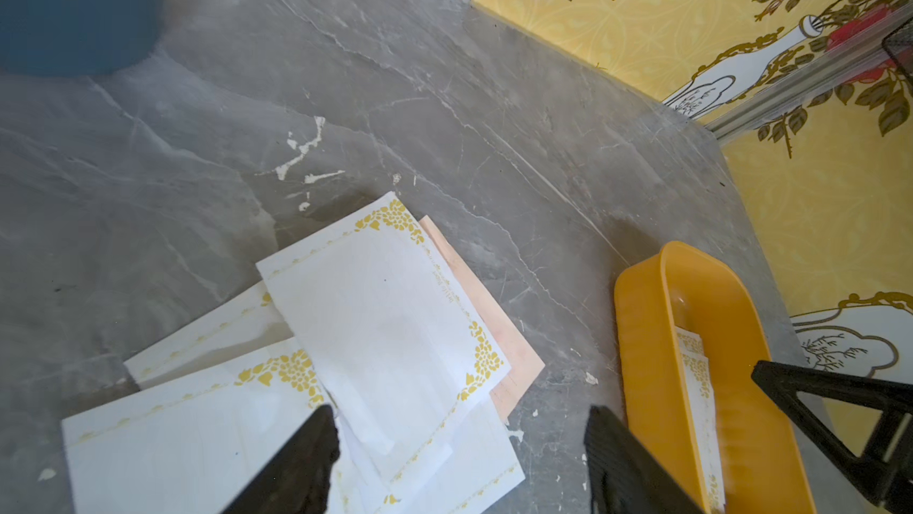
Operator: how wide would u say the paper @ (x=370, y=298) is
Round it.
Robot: 10 cm
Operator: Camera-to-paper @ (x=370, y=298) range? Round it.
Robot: 22 cm
